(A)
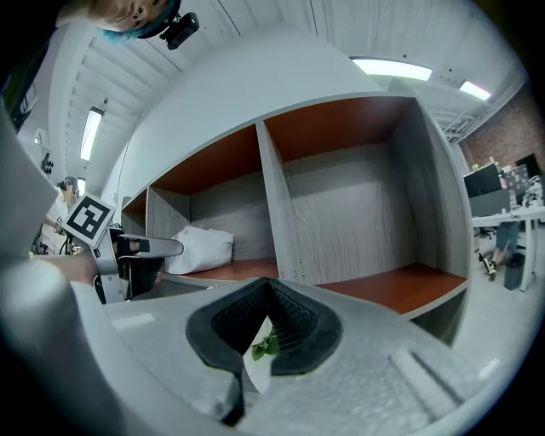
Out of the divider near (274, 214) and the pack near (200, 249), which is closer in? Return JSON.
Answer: {"result": "divider"}
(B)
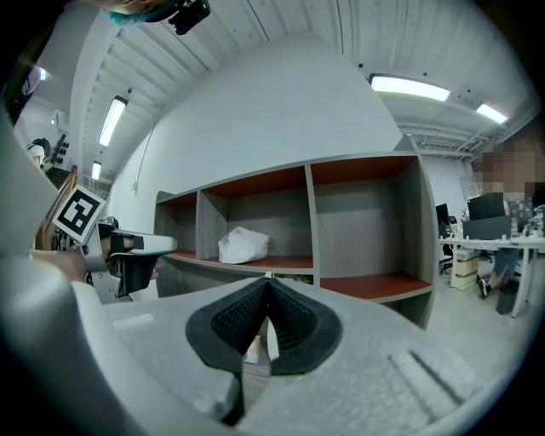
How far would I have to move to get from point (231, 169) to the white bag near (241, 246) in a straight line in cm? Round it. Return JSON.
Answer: {"result_cm": 32}
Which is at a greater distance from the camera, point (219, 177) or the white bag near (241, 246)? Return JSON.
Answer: {"result": "point (219, 177)"}
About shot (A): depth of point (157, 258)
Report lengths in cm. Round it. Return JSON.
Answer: {"result_cm": 16}
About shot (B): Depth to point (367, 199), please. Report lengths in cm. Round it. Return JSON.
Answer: {"result_cm": 31}
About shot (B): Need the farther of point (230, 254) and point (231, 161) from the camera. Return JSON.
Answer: {"result": "point (231, 161)"}
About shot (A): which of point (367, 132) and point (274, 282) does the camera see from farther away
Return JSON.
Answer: {"result": "point (367, 132)"}
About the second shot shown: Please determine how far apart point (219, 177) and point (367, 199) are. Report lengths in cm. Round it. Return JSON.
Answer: {"result_cm": 52}
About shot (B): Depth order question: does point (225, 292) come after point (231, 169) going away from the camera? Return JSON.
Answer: {"result": false}
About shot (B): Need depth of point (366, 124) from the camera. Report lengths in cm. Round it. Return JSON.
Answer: {"result_cm": 33}
